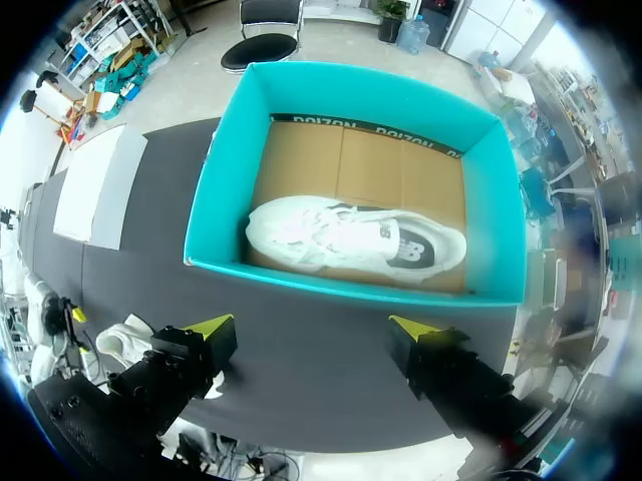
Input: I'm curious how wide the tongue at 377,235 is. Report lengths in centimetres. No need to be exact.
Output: Approximately 4 centimeters
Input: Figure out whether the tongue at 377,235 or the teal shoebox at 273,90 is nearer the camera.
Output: The tongue
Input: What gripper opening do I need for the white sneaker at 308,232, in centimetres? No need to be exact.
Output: Approximately 7 centimeters
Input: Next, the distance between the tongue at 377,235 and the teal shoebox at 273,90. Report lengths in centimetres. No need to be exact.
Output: Approximately 28 centimeters
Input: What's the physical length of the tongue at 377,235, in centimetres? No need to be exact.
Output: Approximately 8 centimeters
